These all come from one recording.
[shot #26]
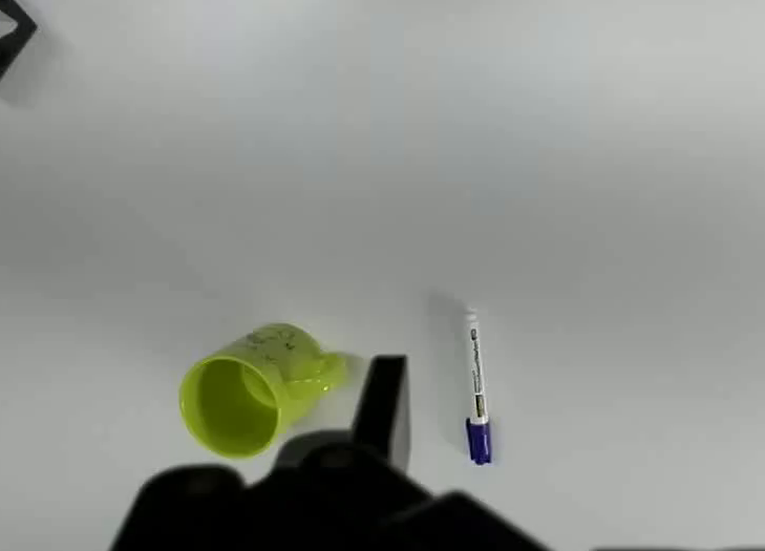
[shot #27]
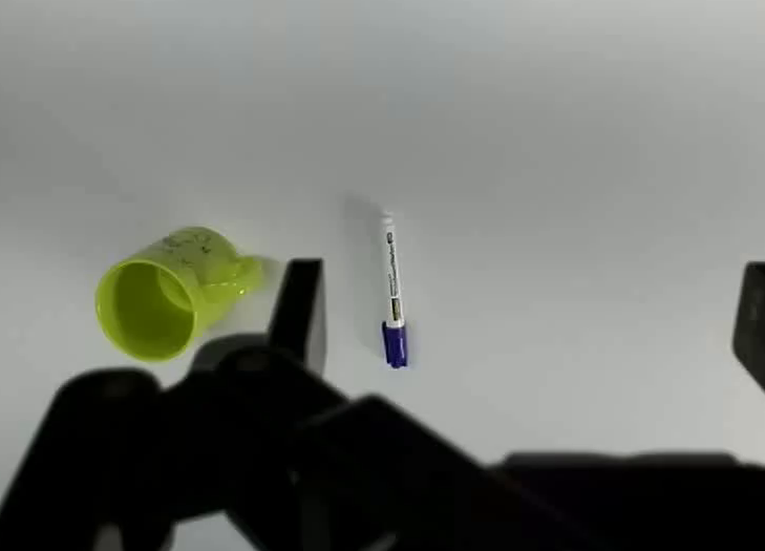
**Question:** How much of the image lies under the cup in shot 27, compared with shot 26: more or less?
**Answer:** more

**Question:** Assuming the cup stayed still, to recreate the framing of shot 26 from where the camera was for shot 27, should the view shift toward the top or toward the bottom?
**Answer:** toward the top

